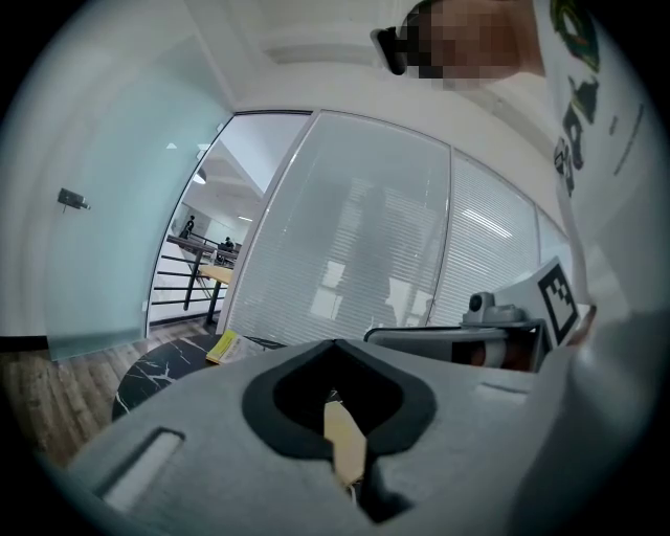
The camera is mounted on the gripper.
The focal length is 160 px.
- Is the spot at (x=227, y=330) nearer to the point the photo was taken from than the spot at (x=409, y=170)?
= yes
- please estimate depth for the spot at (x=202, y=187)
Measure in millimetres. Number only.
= 2528
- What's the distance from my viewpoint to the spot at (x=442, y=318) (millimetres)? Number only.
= 763
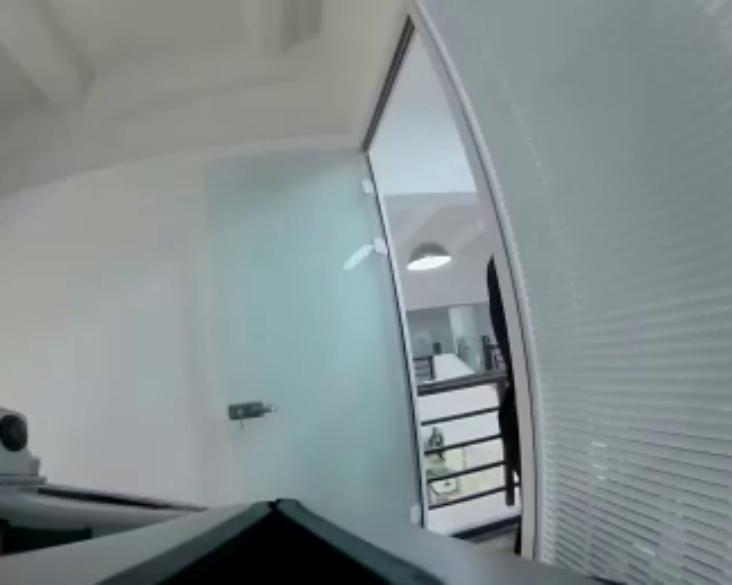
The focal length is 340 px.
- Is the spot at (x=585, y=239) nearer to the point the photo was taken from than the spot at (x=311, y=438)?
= yes
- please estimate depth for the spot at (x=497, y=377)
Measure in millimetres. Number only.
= 2154
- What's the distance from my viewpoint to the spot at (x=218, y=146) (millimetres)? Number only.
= 1774
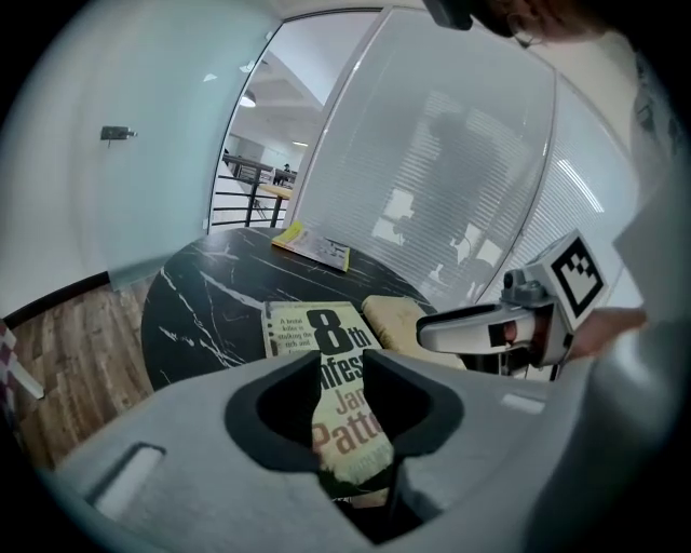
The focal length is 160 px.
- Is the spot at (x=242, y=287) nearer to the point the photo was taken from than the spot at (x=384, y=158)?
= yes
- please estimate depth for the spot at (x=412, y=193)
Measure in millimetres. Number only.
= 650
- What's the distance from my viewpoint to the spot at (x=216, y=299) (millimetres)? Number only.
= 233
